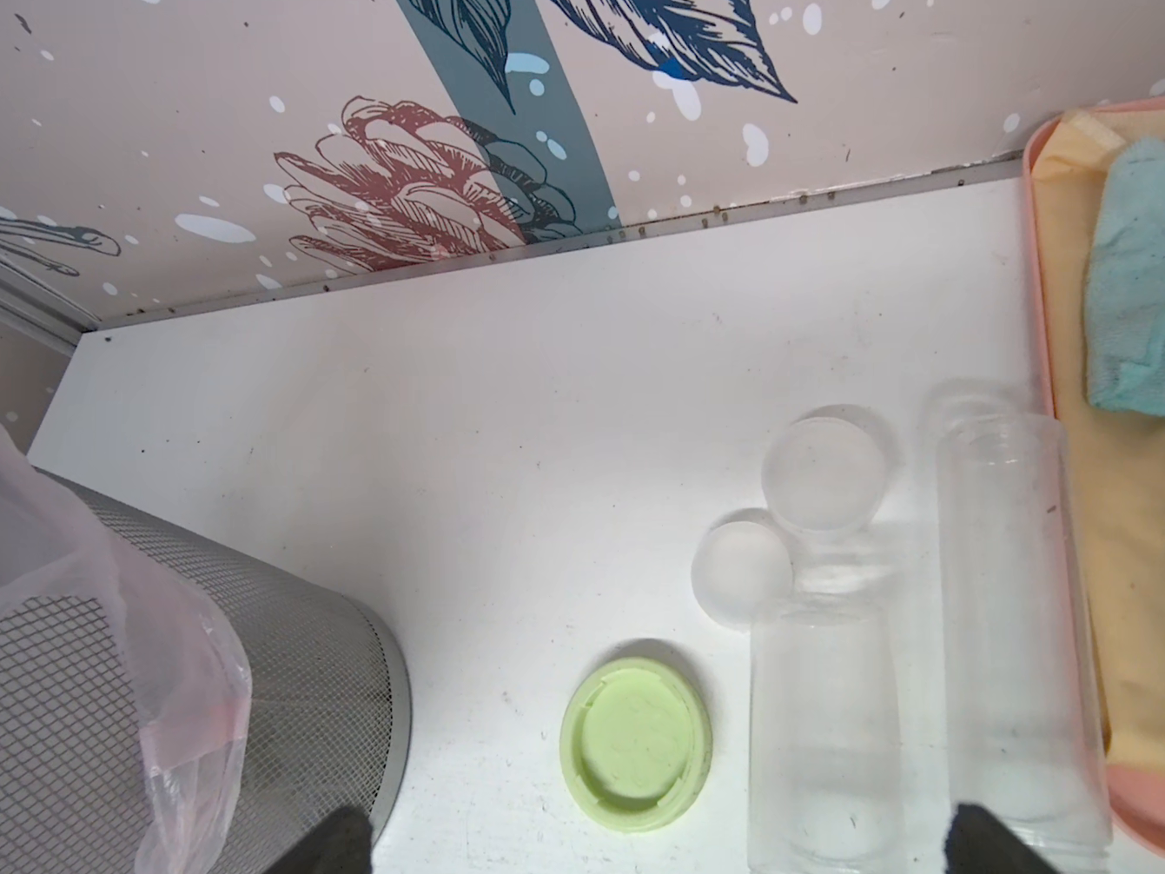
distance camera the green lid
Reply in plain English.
Along the camera's viewing axis, the green lid is 31.0 cm out.
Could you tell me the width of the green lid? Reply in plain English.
The real width of the green lid is roughly 8.0 cm.
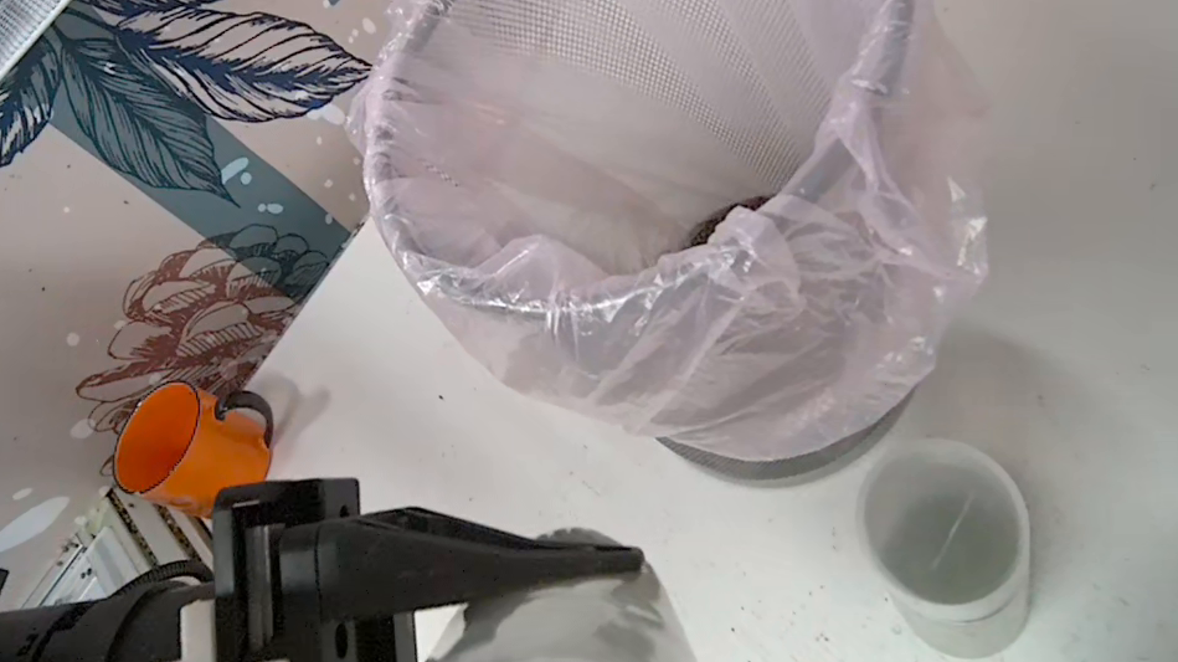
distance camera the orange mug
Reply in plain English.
Along the camera's viewing axis, the orange mug is 63.3 cm out.
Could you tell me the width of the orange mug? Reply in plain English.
The real width of the orange mug is roughly 11.8 cm.
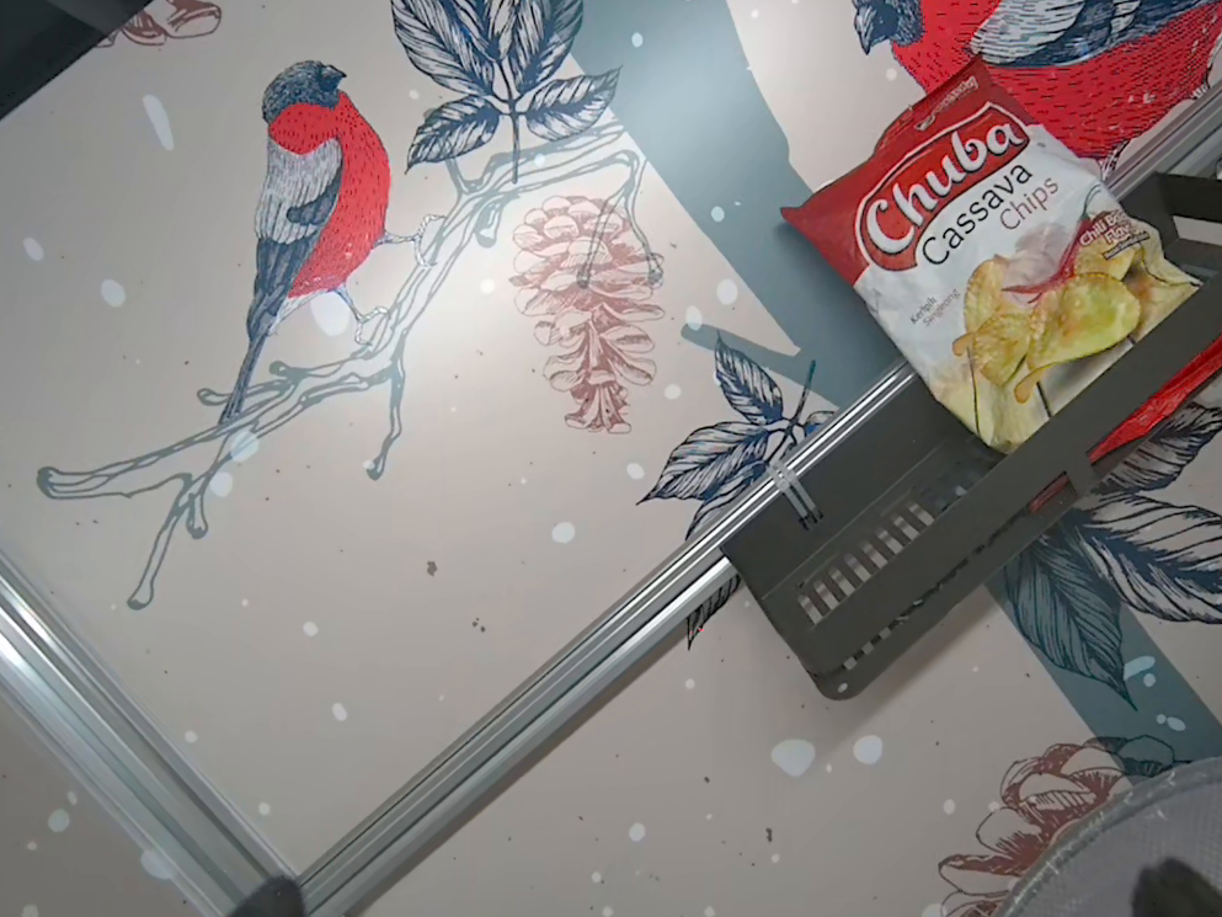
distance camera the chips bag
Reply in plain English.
Along the camera's viewing axis, the chips bag is 55.1 cm out.
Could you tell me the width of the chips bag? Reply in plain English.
The real width of the chips bag is roughly 22.3 cm.
